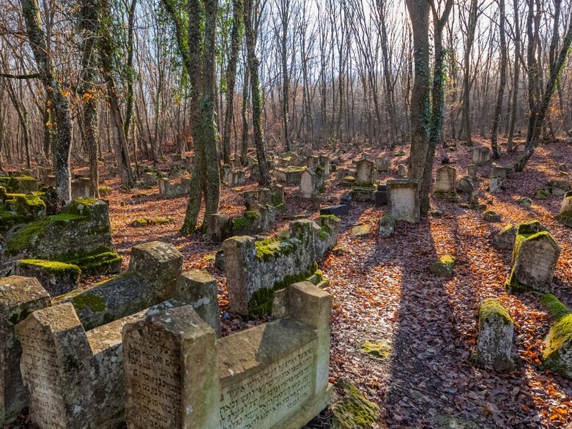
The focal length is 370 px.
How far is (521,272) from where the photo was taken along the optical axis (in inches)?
295

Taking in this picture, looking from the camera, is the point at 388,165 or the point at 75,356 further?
the point at 388,165

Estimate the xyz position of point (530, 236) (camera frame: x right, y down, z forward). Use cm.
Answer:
(499, 45, 755)

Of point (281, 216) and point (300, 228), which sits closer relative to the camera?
point (300, 228)

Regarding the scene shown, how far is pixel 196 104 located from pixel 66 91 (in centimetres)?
369

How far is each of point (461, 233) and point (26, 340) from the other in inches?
434

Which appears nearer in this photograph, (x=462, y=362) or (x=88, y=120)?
(x=462, y=362)

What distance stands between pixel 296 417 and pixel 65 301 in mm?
2737

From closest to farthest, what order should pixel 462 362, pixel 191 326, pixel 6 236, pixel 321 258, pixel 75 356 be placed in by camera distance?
pixel 191 326, pixel 75 356, pixel 462 362, pixel 6 236, pixel 321 258

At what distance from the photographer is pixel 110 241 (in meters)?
8.58

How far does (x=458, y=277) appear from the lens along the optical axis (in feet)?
27.9

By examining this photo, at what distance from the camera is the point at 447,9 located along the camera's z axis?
1181cm

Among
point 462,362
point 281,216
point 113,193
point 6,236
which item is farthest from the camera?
point 113,193

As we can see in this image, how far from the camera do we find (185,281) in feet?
15.8

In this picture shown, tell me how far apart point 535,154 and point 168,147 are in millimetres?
33382

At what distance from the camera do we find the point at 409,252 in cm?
1012

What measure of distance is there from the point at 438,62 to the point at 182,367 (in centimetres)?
1368

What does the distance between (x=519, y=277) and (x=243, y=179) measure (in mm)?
15775

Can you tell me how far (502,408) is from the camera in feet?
15.4

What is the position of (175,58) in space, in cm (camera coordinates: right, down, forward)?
(-645, -909, 2218)

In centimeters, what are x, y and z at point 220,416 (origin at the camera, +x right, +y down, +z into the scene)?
(-53, 165, 298)

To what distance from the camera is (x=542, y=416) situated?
4.50 metres

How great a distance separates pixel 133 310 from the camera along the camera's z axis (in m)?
4.82
